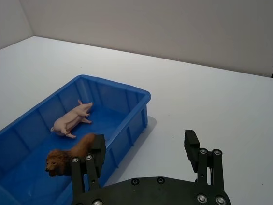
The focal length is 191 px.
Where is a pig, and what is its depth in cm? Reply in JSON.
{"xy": [72, 117], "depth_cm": 36.6}
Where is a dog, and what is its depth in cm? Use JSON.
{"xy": [67, 156], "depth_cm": 25.6}
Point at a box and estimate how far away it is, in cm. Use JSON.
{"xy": [115, 84], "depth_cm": 37.1}
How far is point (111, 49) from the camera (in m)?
0.667
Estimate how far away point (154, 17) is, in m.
0.529
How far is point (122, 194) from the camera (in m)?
0.105
